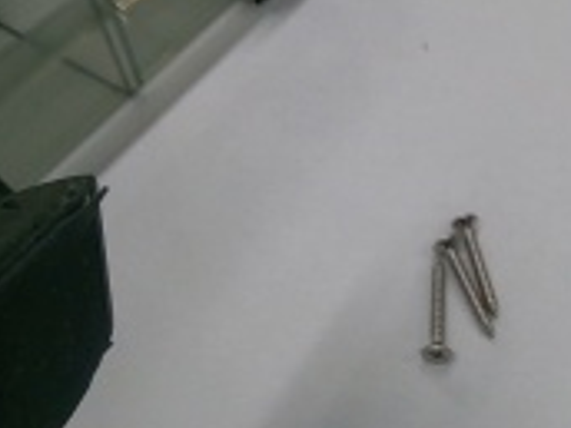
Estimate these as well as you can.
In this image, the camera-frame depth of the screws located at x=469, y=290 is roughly 0.161 m.
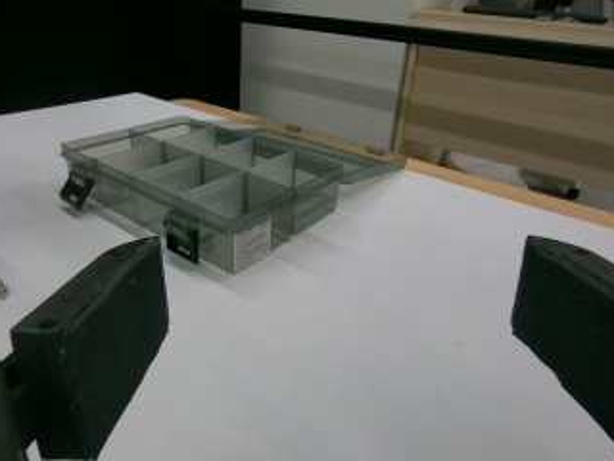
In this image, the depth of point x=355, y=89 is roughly 1.521 m.
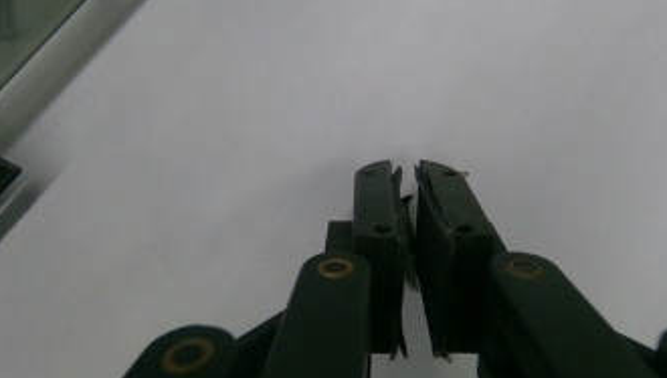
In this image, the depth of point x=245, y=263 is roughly 0.110 m.
